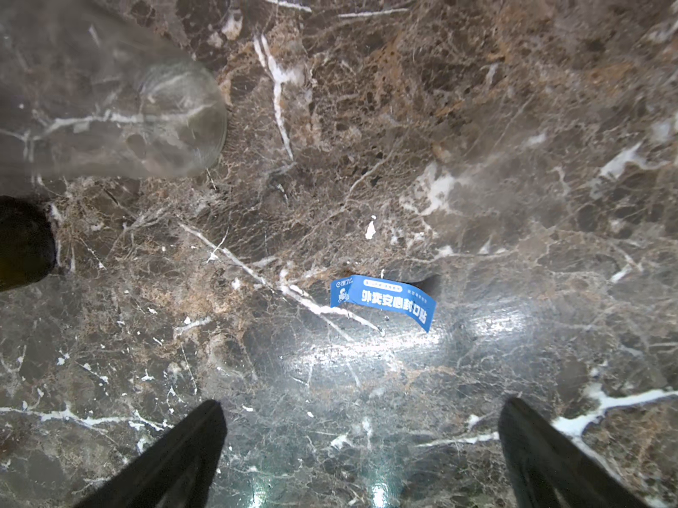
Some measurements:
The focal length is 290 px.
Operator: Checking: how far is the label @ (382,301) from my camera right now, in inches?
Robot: about 7.5 inches
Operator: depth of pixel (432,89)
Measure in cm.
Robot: about 15.4 centimeters
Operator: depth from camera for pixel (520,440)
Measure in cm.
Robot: about 8.0 centimeters
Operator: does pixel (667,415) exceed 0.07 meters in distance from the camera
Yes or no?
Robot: yes
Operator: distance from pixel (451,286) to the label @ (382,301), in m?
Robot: about 0.046 meters
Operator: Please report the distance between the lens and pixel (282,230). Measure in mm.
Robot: about 202 millimeters
